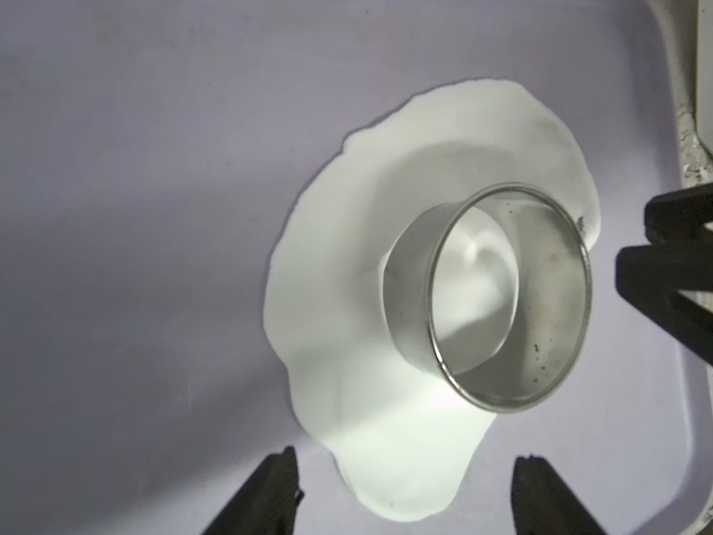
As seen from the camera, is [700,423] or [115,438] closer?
[115,438]

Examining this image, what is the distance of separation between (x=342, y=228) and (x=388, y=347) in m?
0.046

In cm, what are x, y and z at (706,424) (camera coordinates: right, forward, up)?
(20.1, 21.2, -8.5)

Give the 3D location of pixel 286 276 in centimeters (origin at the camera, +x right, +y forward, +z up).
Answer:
(-2.3, 14.5, -0.3)

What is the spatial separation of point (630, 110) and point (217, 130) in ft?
0.686

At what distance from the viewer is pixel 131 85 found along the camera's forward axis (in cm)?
13.0

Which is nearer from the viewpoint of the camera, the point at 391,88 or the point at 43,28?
the point at 43,28

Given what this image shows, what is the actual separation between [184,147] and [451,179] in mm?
99

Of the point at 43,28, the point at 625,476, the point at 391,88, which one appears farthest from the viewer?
the point at 625,476

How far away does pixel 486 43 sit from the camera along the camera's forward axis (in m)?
0.169

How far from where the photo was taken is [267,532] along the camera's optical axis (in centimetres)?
8.7

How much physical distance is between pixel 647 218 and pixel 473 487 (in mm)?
125

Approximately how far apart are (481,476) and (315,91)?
0.531ft

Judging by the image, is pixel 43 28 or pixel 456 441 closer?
pixel 43 28

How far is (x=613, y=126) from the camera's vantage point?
19.5cm

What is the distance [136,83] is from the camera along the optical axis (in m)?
0.130

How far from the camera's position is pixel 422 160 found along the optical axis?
0.160m

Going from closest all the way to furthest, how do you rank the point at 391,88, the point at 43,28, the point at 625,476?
the point at 43,28, the point at 391,88, the point at 625,476

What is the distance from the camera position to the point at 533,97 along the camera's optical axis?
0.582ft

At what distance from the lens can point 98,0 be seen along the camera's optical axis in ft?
0.416

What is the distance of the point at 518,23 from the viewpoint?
175mm

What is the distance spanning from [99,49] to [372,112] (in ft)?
0.286

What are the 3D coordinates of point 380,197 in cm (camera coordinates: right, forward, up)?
(1.0, 15.4, 2.5)
